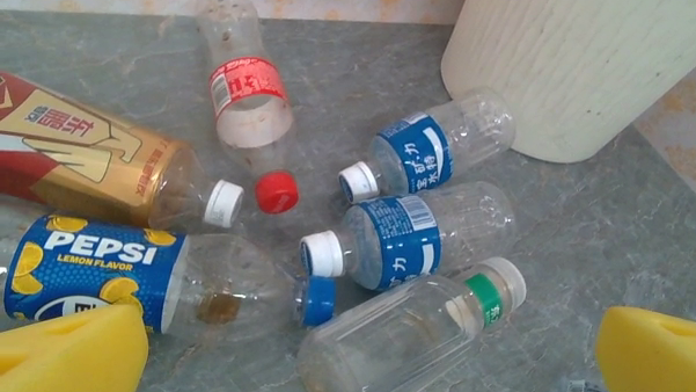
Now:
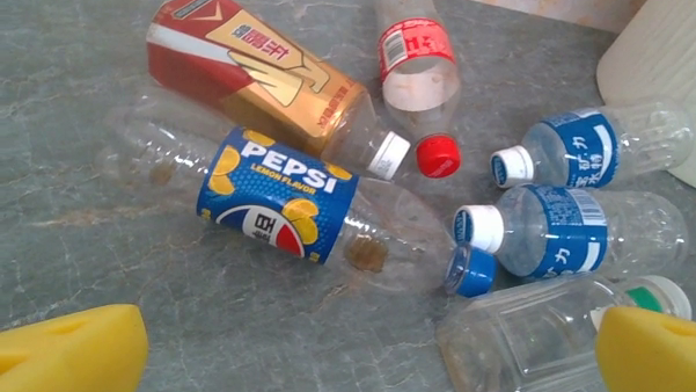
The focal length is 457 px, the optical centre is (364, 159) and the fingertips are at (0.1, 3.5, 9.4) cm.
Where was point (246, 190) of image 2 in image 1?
[55, 284]
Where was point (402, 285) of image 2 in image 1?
[254, 330]
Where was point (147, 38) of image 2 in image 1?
out of view
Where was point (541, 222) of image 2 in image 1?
[375, 237]
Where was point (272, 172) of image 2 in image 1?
[82, 258]
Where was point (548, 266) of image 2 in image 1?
[389, 276]
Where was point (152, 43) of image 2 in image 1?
out of view
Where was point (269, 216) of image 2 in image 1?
[87, 303]
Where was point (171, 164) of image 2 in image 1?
out of view
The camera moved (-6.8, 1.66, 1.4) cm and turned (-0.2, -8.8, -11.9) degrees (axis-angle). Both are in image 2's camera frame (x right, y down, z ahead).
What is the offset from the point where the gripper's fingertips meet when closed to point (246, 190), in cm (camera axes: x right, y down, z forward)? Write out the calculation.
In image 1: (55, 284)
Lens distortion: small
Corrected for the turn = (55, 284) rotated by (0.2, 8.8, 11.9) degrees = (132, 218)
Parallax in x = 132 − 246 = -114 px
Pixels from centre = 132 − 364 = -232 px
Depth = (focal length × move right − pixels from centre × move ahead) ÷ parallax = (457 × (-6.8) − (-232) × 1.4) ÷ (-114) = (-3107.6 − (-324.8)) ÷ (-114) = -2782.8 ÷ (-114) = 24.4 cm
Right of the camera = (x − centre x) × depth ÷ focal length = (246 − 364) × 24.4 ÷ 457 = -6.3 cm
Down from the camera = (y − centre y) × depth ÷ focal length = (190 − 159) × 24.4 ÷ 457 = 1.7 cm
From the fingertips = (right, down, depth) − fingertips = (-6.3, 1.7, 24.4) − (0.1, 3.5, 9.4) = (-6.4, -1.8, 15.0) cm
Would the fingertips close on that exact spot? no
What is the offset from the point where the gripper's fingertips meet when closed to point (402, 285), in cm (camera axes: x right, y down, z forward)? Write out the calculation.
In image 1: (254, 330)
Lens distortion: small
Corrected for the turn = (254, 330) rotated by (0.2, 8.8, 11.9) degrees = (294, 305)
Parallax in x = 294 − 402 = -108 px
Pixels from centre = 294 − 364 = -70 px
Depth = (focal length × move right − pixels from centre × move ahead) ÷ parallax = (457 × (-6.8) − (-70) × 1.4) ÷ (-108) = (-3107.6 − (-98)) ÷ (-108) = -3009.6 ÷ (-108) = 27.9 cm
Right of the camera = (x − centre x) × depth ÷ focal length = (402 − 364) × 27.9 ÷ 457 = 2.3 cm
Down from the camera = (y − centre y) × depth ÷ focal length = (285 − 159) × 27.9 ÷ 457 = 7.7 cm
From the fingertips = (right, down, depth) − fingertips = (2.3, 7.7, 27.9) − (0.1, 3.5, 9.4) = (2.2, 4.2, 18.5) cm
Would the fingertips close on that exact spot? no
